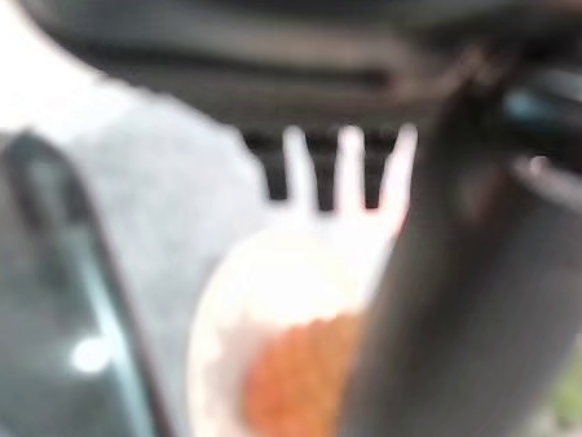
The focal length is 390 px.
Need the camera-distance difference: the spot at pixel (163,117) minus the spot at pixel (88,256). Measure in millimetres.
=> ~56mm
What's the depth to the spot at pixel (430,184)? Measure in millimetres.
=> ~60mm
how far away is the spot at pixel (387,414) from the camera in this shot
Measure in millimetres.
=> ~80mm
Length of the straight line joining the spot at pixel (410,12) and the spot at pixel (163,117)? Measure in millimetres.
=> ~247mm
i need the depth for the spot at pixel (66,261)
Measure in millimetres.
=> ~204mm
